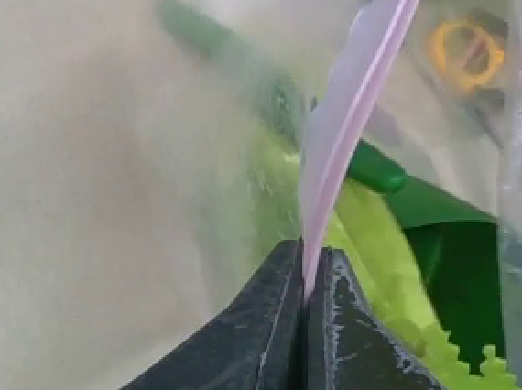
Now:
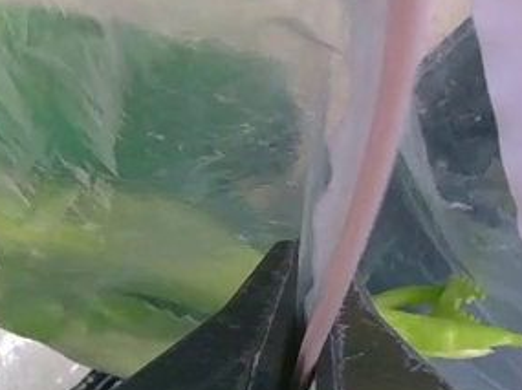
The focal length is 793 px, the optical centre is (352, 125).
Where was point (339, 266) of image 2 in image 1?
moved
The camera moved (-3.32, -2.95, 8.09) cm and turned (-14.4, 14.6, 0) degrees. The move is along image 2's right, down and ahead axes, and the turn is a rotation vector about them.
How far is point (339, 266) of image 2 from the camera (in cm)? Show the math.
Same point in image 1: it moved, so can't triangulate
Depth by eye: about 11.8 cm
